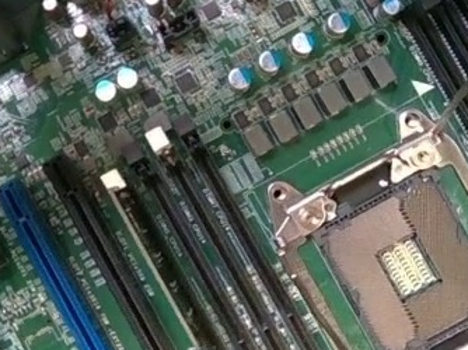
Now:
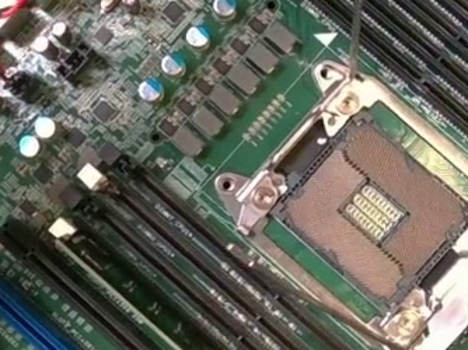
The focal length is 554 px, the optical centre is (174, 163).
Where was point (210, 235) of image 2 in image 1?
[248, 236]
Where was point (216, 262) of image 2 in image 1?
[242, 263]
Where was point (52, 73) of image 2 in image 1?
[149, 29]
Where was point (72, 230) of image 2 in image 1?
[122, 184]
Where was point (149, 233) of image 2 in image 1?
[189, 212]
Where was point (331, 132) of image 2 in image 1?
[395, 178]
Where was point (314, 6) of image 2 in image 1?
[421, 53]
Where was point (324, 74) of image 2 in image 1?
[407, 122]
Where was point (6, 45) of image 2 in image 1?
out of view
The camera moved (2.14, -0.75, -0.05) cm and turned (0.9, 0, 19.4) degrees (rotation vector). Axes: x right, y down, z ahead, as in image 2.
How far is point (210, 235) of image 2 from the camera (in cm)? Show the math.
In image 1: (248, 236)
Lens distortion: small
Corrected for the turn = (248, 236) rotated by (-0.9, 0, -19.4) degrees = (270, 216)
Shift in x = 270 - 210 = 60 px
Pixels from centre = 270 - 174 = 96 px
Depth = (focal length × move right - pixels from centre × move ahead) / shift = (554 × 2.14 - 96 × (-0.05)) / 60 = (1185.56 - (-4.8)) / 60 = 1190.36 / 60 = 19.8 cm
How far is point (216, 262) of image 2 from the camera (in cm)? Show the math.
In image 1: (242, 263)
Lens distortion: small
Corrected for the turn = (242, 263) rotated by (-0.9, 0, -19.4) degrees = (273, 243)
Shift in x = 273 - 216 = 57 px
Pixels from centre = 273 - 174 = 99 px
Depth = (focal length × move right - pixels from centre × move ahead) / shift = (554 × 2.14 - 99 × (-0.05)) / 57 = (1185.56 - (-4.95)) / 57 = 1190.51 / 57 = 20.9 cm
